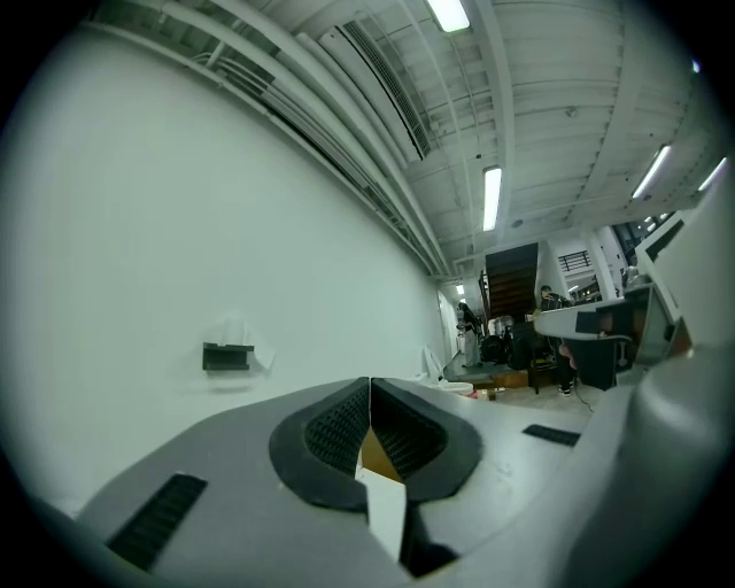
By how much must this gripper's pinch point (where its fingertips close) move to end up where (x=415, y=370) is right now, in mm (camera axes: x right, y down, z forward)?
(590, 957, 1989)

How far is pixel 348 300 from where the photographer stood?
1281mm

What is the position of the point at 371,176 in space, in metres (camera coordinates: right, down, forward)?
(0.024, -1.111, 1.475)

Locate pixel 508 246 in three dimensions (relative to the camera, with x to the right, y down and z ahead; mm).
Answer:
(3078, -1025, 3174)

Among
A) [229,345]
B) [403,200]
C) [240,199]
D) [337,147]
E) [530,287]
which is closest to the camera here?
[229,345]

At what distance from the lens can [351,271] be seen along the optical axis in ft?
4.584

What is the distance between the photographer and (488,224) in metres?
2.166

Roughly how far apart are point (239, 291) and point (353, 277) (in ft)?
2.873

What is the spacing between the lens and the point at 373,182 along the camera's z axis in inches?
62.50

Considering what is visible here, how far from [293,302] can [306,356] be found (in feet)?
0.963

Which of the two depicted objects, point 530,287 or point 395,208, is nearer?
point 395,208

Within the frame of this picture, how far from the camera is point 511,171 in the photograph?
1.445m

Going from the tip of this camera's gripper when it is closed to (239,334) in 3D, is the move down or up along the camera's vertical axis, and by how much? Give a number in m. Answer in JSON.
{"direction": "down", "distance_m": 0.105}

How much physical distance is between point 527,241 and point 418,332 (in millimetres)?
3221

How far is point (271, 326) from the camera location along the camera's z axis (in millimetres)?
735

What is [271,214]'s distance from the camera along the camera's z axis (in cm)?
84.0

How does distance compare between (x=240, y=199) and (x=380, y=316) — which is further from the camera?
(x=380, y=316)

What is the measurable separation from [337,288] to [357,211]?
3.229 feet

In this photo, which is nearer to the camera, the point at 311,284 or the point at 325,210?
the point at 311,284

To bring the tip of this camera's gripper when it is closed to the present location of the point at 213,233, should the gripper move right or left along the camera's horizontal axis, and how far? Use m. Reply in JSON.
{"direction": "left", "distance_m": 0.663}

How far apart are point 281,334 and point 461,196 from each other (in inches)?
105.48

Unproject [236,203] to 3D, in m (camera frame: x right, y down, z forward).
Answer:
(-0.640, -0.429, 0.663)

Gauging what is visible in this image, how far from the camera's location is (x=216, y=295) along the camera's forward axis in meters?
0.551

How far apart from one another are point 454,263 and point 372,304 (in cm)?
295.6

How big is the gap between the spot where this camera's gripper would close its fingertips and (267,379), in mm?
776

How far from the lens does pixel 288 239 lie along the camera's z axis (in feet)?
3.013

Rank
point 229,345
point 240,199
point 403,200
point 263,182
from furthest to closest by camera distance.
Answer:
point 403,200, point 263,182, point 240,199, point 229,345
